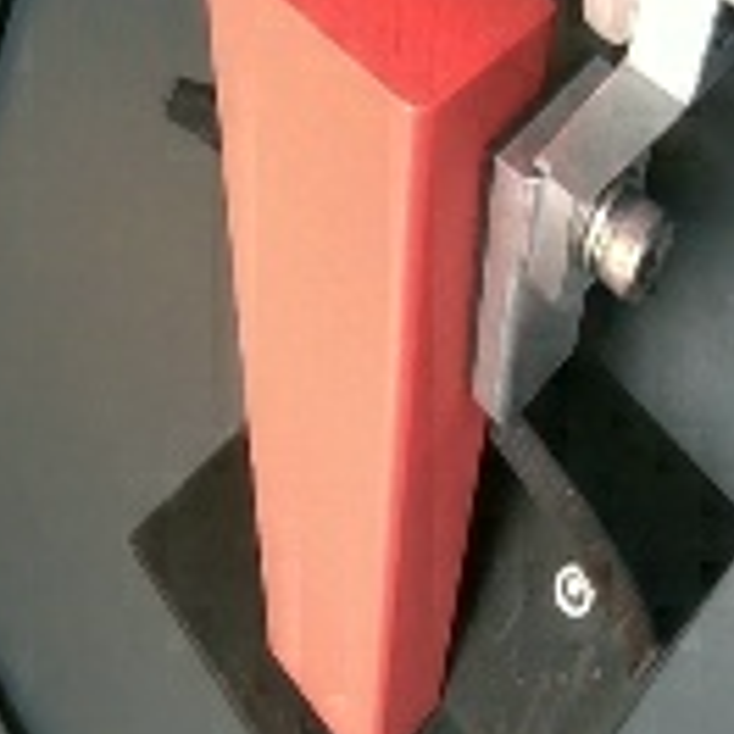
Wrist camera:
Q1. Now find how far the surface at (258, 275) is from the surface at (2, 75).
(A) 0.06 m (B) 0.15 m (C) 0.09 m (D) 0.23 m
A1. D

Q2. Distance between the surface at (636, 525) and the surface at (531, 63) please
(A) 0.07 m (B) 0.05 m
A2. A

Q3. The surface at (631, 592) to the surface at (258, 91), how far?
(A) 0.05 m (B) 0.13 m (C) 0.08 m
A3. C

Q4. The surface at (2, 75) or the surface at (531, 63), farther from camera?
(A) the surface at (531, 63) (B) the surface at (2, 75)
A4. B

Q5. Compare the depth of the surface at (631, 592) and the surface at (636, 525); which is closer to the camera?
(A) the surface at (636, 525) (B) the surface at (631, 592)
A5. B

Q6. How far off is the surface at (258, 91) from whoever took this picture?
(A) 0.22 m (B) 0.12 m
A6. B

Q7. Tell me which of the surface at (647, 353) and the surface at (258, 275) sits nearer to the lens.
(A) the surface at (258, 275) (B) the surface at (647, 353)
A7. A

